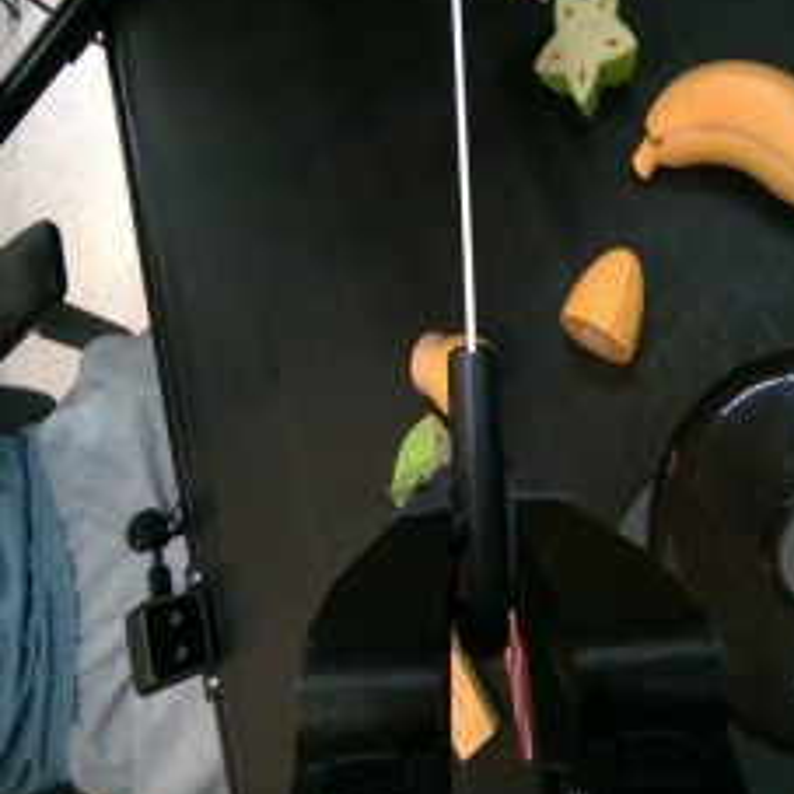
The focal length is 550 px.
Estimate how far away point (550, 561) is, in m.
0.093
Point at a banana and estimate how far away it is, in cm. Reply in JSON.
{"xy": [757, 120], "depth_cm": 23.6}
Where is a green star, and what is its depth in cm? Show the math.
Position in the image: (592, 47)
Edges: (535, 66), (635, 35)
Span in pixels = √((635 - 535)² + (66 - 35)²) = 105 px
Physical span ≈ 4.9 cm
Depth = focal length · physical span / span in pixels = 550 · 4.9 / 105 = 25.7 cm
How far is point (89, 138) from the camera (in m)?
1.496
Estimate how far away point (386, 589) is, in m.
0.087
